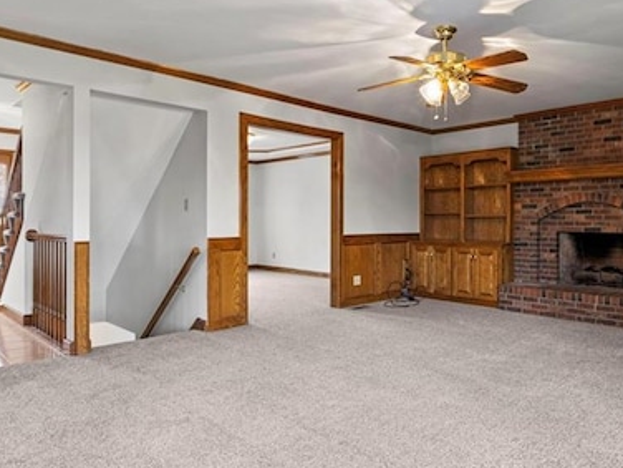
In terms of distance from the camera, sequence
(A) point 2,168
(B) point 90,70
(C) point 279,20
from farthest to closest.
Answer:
(A) point 2,168, (B) point 90,70, (C) point 279,20

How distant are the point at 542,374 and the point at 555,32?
8.10ft

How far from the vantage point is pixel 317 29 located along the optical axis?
12.5 feet

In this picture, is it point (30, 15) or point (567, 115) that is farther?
point (567, 115)

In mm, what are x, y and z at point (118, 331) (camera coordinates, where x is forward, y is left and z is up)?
(6547, 2204, -1122)

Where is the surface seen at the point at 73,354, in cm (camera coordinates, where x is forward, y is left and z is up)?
(463, 191, -97)

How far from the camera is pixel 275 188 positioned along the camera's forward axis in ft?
38.0

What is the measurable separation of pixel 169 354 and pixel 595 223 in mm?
4747

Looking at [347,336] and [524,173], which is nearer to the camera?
[347,336]

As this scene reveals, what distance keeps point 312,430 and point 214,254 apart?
292 cm

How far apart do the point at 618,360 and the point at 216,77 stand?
439 centimetres

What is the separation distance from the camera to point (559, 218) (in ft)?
20.3

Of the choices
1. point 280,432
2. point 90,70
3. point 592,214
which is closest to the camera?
point 280,432

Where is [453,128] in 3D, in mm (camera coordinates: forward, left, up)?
(7410, -2042, 1510)

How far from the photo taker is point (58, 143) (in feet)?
17.7

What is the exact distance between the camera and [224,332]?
17.6 feet

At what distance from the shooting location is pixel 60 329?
4.92 meters

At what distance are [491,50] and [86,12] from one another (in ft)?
9.62

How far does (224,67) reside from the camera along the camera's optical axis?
4934mm

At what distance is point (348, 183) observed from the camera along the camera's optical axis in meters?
6.77

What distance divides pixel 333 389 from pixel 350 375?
12.3 inches

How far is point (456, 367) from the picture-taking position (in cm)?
391

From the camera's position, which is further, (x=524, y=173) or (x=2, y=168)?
(x=2, y=168)
